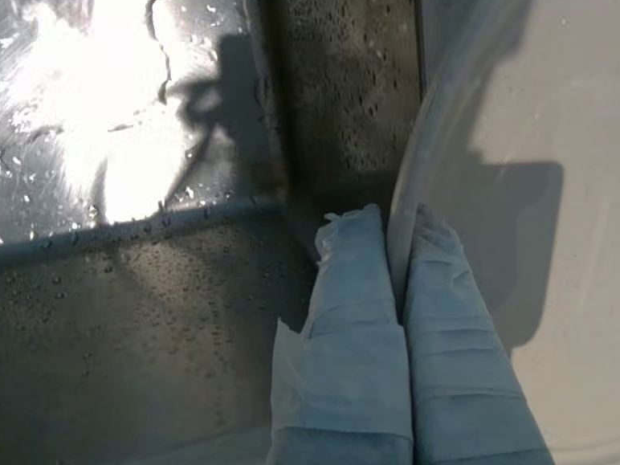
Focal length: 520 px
Check whether the distance from the camera to the spot at pixel (147, 195) is below 77 centimeters.
Answer:
Yes
Check whether the distance from the camera to the spot at pixel (19, 149) is below 20 centimeters.
Answer:
No
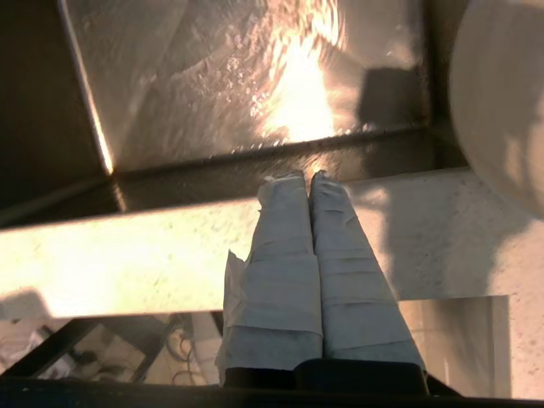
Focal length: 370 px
Check whether the distance from the camera to the spot at pixel (235, 161) is below 30 centimeters.
Answer:
No
Check whether the distance from the camera to the spot at pixel (412, 252) is below 12 centimeters.
Answer:
No
